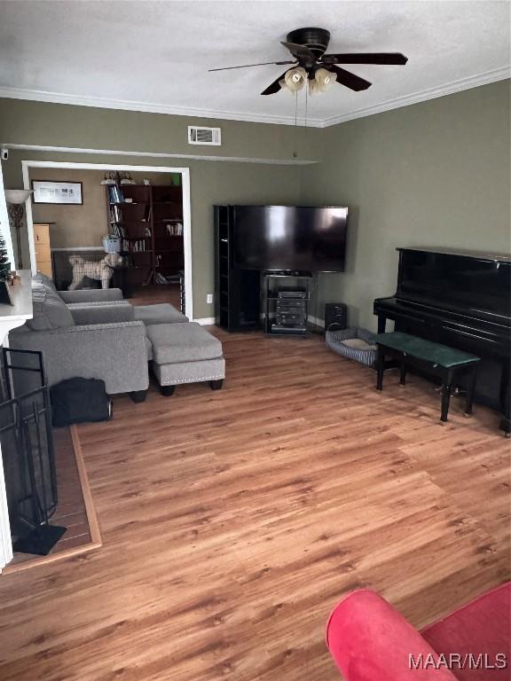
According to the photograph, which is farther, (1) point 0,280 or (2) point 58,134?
(2) point 58,134

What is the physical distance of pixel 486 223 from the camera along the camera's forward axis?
3910mm

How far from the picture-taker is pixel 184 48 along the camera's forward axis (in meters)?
3.15

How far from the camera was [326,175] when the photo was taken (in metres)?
5.88

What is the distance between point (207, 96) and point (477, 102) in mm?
2314

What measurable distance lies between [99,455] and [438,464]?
2111mm

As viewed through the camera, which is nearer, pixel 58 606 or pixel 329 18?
pixel 58 606

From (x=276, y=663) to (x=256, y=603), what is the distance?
0.28 m

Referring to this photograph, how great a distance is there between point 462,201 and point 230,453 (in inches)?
113

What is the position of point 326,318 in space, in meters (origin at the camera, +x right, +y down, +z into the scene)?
(0.81, -0.25, 5.64)

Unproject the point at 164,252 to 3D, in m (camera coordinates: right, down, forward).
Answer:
(-1.64, -1.59, 8.82)

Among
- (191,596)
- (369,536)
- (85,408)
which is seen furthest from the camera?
(85,408)

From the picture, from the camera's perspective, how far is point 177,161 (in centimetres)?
562

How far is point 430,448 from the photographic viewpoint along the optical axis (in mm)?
3213

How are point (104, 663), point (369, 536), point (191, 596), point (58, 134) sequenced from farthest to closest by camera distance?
point (58, 134) → point (369, 536) → point (191, 596) → point (104, 663)

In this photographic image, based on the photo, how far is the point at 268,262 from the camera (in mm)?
5578

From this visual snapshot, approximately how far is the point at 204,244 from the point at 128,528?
13.9 feet

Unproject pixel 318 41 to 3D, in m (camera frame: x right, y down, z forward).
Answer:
(0.37, -1.75, 2.86)

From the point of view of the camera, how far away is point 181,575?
210cm

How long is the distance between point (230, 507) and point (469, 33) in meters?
3.04

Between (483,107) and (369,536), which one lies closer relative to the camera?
(369,536)

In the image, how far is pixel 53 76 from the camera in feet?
12.7

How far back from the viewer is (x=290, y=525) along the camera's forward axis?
2.44m
